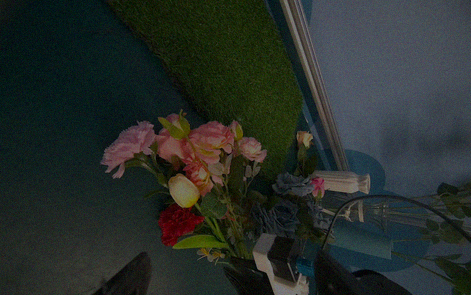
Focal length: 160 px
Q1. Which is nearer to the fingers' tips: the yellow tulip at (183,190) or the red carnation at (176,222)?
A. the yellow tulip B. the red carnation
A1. A

